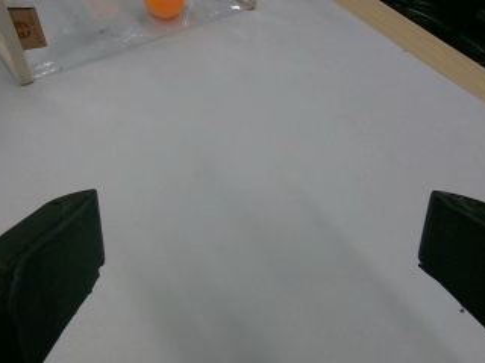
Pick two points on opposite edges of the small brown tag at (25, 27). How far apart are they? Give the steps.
Real size ≈ 1.7 cm
Edge pixels: (16, 30), (39, 23)
Size in the image = √((39 - 16)² + (30 - 23)²) = 24 px
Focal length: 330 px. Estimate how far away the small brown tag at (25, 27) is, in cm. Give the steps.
Distance from the camera = focal length · real size / size in the image = 330 · 1.7 / 24 = 23.4 cm
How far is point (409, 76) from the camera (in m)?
0.328
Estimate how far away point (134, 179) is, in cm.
23.3
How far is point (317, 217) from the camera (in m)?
0.233
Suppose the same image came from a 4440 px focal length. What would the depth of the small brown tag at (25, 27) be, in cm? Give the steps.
Distance from the camera = focal length · real size / size in the image = 4440 · 1.7 / 24 = 314.5 cm
